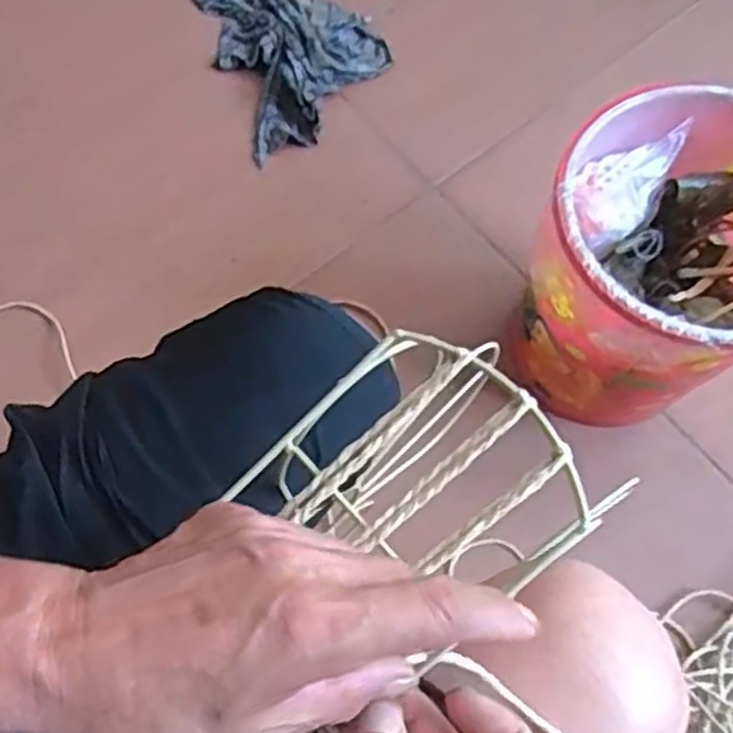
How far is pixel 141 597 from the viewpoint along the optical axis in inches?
10.37

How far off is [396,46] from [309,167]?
20.8 centimetres

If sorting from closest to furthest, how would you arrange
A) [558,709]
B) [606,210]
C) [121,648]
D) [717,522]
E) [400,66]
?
[121,648] < [558,709] < [606,210] < [717,522] < [400,66]

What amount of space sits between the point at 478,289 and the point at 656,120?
0.282m

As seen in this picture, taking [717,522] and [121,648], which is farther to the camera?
[717,522]

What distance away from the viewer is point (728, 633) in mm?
805

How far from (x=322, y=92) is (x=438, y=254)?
25.3 centimetres

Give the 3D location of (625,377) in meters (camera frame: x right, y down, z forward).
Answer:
(0.230, 0.014, 0.775)

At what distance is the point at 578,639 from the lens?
14.21 inches

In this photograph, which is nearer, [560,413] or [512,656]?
[512,656]

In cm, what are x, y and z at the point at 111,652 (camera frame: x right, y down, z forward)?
(-8.3, 9.3, 25.0)

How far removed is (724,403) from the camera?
0.915 metres

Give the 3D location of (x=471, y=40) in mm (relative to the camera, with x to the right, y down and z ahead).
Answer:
(128, -411, 1109)

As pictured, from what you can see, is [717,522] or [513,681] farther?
[717,522]

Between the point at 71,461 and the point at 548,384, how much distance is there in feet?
1.927

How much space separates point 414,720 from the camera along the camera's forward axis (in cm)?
32.3

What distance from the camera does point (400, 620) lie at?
26.5 cm

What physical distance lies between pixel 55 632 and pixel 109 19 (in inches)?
38.08

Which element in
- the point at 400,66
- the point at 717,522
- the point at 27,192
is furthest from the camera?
the point at 400,66

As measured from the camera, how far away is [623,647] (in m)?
0.364

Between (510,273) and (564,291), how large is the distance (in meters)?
0.250

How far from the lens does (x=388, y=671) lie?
0.308 metres

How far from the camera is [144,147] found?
986 millimetres
